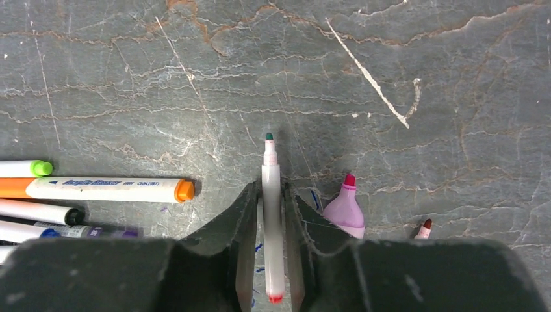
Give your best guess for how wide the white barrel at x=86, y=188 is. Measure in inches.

Around 0.5in.

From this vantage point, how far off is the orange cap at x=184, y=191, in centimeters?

Around 14.8cm.

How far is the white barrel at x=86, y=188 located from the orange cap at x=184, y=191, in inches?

Around 2.2in.

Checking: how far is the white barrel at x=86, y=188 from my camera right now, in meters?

Around 0.151m.

